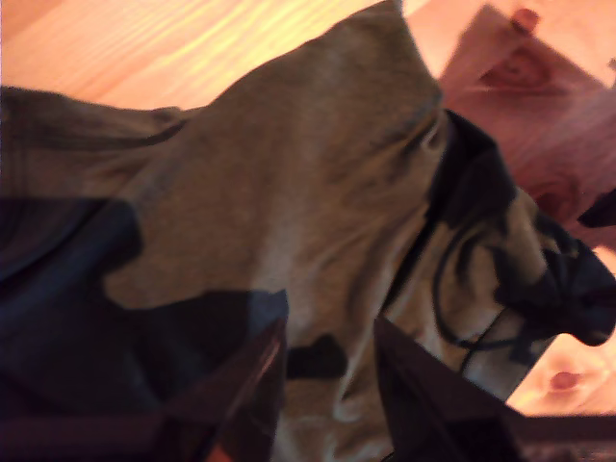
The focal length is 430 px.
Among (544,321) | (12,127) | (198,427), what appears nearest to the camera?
(198,427)

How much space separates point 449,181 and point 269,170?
8.7cm

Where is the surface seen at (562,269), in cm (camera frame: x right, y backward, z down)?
(11.9, -21.5, 1.4)

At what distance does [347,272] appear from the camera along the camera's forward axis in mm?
217

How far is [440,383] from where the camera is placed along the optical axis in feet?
0.295

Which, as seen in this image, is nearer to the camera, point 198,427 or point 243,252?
point 198,427

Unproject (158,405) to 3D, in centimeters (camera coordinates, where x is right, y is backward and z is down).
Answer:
(-7.5, -20.6, 7.8)

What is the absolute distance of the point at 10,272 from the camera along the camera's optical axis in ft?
0.614

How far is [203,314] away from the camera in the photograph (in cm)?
20.7

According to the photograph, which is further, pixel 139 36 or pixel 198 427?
pixel 139 36

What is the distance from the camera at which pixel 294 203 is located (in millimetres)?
207

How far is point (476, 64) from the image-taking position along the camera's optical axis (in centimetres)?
22.7

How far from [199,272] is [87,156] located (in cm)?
7.2

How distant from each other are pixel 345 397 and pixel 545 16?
0.226 meters

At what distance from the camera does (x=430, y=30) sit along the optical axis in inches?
8.70

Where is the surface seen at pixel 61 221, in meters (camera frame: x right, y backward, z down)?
(-0.112, -0.190, -0.008)

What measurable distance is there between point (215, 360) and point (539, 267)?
0.532 feet

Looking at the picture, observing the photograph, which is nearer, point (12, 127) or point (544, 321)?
point (12, 127)

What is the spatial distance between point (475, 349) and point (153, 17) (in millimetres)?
226

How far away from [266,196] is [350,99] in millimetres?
61

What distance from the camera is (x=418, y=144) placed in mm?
211

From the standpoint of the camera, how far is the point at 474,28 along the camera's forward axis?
225mm

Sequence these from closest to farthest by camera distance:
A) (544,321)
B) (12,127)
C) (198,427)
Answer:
1. (198,427)
2. (12,127)
3. (544,321)
